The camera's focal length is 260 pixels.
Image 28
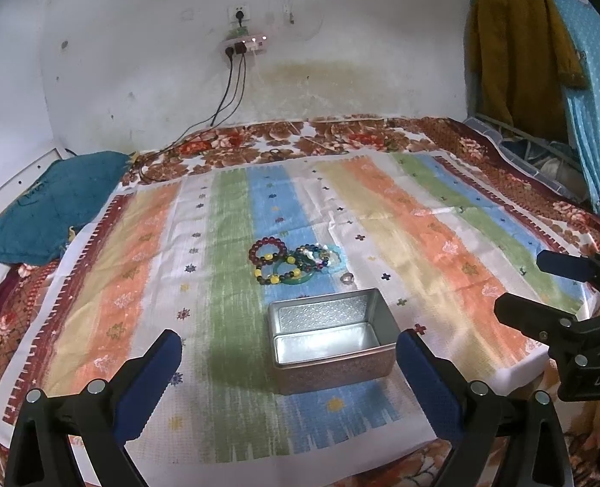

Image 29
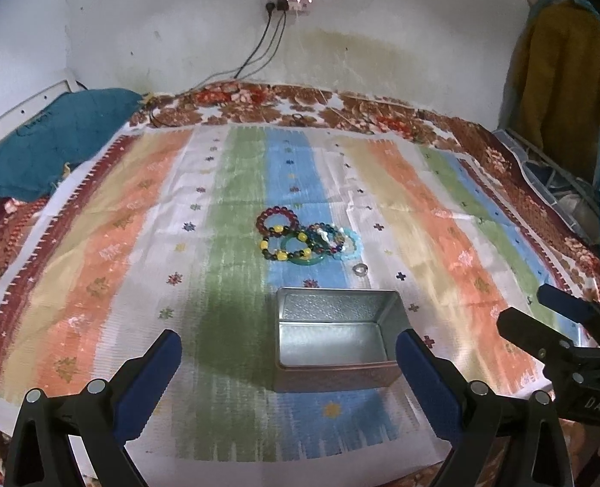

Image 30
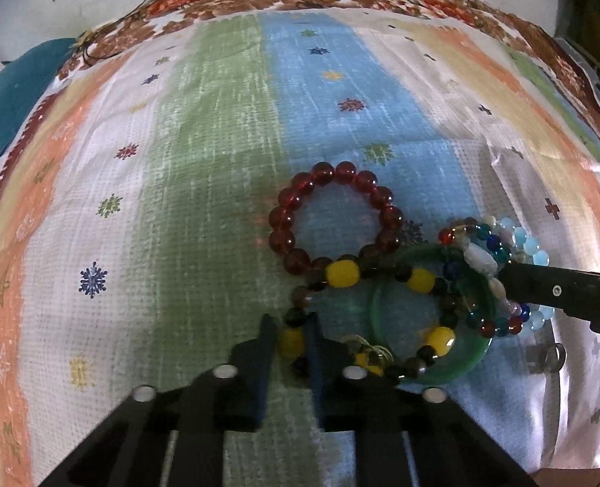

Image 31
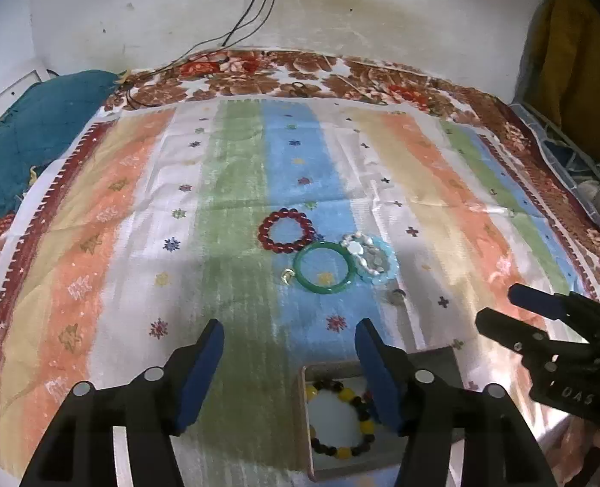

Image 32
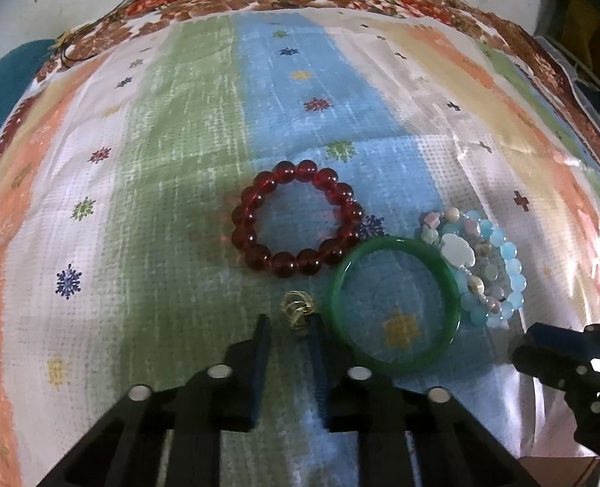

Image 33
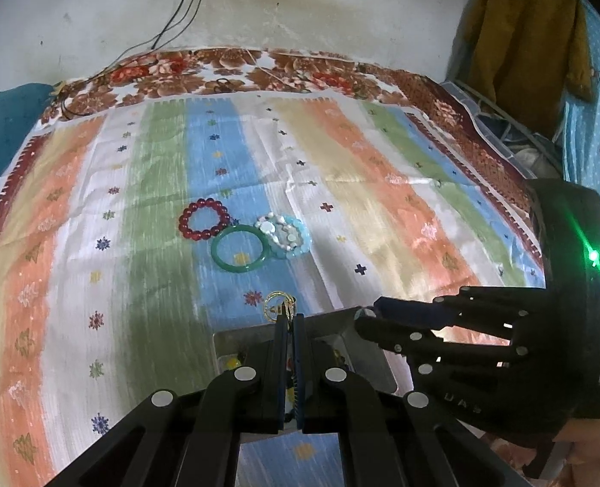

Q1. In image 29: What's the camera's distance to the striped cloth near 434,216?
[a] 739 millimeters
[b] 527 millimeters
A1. b

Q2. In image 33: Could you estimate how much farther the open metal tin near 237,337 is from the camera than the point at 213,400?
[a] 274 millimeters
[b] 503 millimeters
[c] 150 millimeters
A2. c

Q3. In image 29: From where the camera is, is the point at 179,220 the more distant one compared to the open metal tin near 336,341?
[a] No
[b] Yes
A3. b

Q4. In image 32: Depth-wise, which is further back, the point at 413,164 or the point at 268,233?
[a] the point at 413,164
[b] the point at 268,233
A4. a

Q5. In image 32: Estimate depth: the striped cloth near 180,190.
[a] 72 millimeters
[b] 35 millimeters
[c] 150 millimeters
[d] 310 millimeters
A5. c

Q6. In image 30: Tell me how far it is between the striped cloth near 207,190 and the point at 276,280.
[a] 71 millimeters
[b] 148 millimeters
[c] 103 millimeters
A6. a

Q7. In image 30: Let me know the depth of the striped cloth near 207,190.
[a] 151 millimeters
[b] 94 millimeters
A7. a

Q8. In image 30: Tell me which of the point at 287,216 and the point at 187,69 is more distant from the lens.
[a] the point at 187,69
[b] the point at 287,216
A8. a

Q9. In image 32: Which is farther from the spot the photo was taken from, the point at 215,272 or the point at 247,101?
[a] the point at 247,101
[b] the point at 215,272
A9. a

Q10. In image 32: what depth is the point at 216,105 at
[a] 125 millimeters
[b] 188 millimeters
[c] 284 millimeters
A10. b

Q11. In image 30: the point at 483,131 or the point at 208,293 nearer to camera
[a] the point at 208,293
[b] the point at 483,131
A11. a

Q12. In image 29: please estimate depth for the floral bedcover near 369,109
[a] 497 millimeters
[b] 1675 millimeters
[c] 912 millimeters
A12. c

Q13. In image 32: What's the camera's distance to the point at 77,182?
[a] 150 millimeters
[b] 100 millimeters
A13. a

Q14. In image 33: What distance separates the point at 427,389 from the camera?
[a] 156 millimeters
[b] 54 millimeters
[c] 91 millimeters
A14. c

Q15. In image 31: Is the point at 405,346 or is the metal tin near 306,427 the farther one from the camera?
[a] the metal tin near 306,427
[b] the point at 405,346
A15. b

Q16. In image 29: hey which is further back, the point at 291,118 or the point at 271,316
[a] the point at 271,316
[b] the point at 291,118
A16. b

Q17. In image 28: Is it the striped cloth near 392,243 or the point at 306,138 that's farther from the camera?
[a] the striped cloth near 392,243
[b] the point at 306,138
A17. b

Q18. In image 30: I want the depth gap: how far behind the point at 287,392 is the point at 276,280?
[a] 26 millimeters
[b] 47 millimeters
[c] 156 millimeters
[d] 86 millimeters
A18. a

